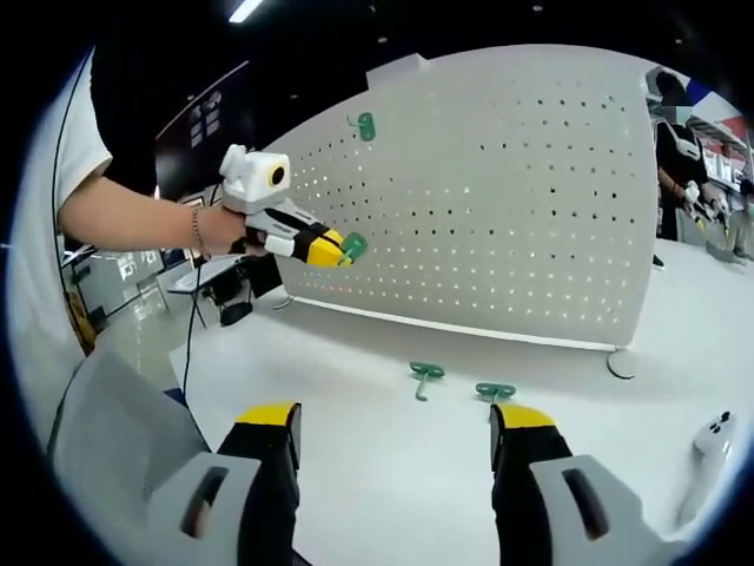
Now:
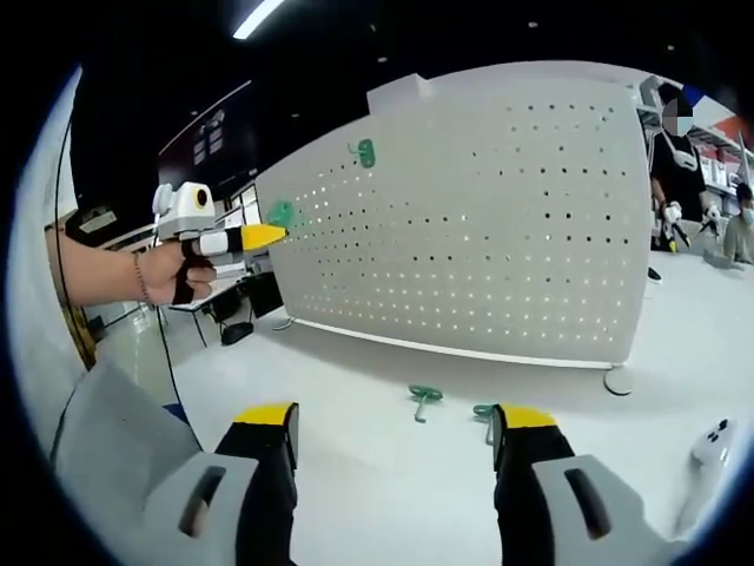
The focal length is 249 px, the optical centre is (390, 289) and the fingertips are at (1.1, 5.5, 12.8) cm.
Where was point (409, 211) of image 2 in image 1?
[410, 185]
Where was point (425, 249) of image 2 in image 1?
[427, 223]
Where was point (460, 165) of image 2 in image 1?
[462, 138]
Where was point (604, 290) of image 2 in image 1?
[610, 269]
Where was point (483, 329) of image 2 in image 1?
[486, 306]
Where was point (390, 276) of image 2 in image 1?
[391, 251]
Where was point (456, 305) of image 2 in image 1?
[458, 281]
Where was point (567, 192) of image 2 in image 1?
[572, 169]
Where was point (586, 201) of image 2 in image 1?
[592, 177]
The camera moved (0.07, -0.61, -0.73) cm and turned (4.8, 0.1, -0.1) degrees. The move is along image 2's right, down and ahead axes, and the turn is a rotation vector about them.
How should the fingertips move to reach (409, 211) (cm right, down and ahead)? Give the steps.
Match in image 1: (410, 185)
Lens distortion: small
Corrected for the turn = (410, 185) rotated by (-4.8, -0.1, 0.1) degrees = (409, 209)
Shift in y = 209 - 211 = -2 px, too small to triangulate
Estimated depth ≈ 32.7 cm
Right of the camera ≈ 2.6 cm
Down from the camera ≈ -10.6 cm
Offset = (right, down, depth) - fingertips = (2.6, -10.6, 32.7) - (1.1, 5.5, 12.8) = (1.5, -16.1, 19.9) cm
Between the fingers? no
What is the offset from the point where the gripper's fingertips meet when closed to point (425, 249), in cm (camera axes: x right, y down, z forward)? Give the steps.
Match in image 1: (427, 223)
Lens distortion: small
Corrected for the turn = (427, 223) rotated by (-4.8, -0.1, 0.1) degrees = (426, 245)
Shift in y = 245 - 249 = -4 px, too small to triangulate
Estimated depth ≈ 33.6 cm
Right of the camera = (x - centre x) × depth / focal length = (425 - 390) × 33.6 / 249 = 4.7 cm
Down from the camera = (y - centre y) × depth / focal length = (249 - 289) × 33.6 / 249 = -5.4 cm
Offset = (right, down, depth) - fingertips = (4.7, -5.4, 33.6) - (1.1, 5.5, 12.8) = (3.6, -10.9, 20.8) cm
Between the fingers? no
